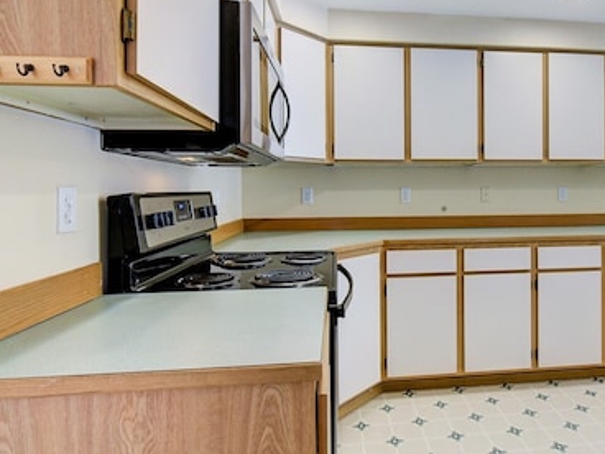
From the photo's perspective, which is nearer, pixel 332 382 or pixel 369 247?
pixel 332 382

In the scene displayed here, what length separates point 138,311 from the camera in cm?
122

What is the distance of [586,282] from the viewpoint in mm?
2455

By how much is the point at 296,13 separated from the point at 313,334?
211 cm

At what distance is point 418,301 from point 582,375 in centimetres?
111

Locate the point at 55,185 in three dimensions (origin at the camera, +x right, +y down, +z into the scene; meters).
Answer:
(-0.56, -0.10, 1.19)

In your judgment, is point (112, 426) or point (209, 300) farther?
point (209, 300)

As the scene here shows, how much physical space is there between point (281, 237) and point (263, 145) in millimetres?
1207

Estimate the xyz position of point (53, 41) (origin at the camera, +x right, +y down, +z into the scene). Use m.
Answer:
(-0.38, -0.29, 0.78)

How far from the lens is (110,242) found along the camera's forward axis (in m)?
1.42

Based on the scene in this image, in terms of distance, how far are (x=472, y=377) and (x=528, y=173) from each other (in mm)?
1427

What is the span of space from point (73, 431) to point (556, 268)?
2.46 meters

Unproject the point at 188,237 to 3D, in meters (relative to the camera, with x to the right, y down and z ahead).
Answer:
(-0.40, 0.03, 1.77)

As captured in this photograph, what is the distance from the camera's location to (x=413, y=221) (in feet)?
9.79

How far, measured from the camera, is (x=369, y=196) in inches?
118

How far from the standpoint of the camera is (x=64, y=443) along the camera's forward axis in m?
0.82

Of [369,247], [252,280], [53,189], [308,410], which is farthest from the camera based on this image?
[369,247]

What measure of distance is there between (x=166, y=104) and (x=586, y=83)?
2.76m

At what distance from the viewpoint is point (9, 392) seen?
0.81 meters

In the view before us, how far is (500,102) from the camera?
2.67 metres

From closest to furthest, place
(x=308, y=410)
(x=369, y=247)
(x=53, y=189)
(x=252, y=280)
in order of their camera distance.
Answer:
1. (x=308, y=410)
2. (x=53, y=189)
3. (x=252, y=280)
4. (x=369, y=247)

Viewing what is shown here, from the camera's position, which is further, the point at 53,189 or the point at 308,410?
the point at 53,189

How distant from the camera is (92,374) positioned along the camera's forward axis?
2.66 ft
